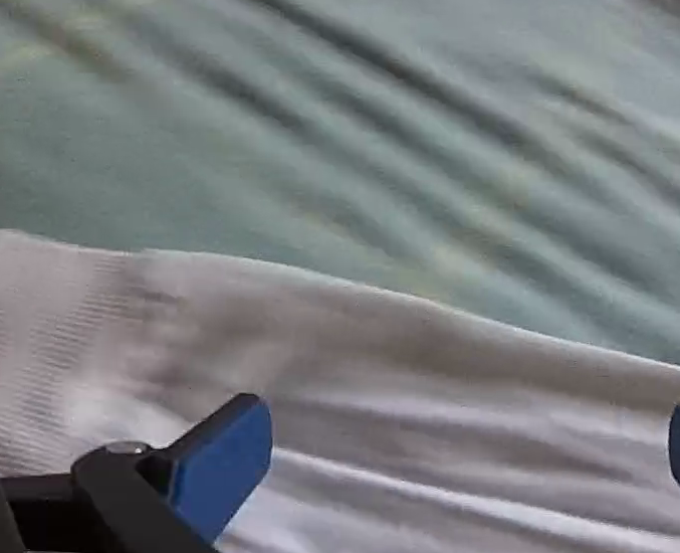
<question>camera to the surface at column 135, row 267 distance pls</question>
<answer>7.9 inches</answer>
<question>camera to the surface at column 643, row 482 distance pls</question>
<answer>7.5 inches</answer>
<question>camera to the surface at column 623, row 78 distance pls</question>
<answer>12.9 inches</answer>
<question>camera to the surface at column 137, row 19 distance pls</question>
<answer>10.7 inches</answer>
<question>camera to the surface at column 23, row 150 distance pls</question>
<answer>8.6 inches</answer>
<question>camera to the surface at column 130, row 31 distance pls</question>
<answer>10.5 inches</answer>
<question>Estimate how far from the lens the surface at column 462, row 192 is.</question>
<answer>9.9 inches</answer>
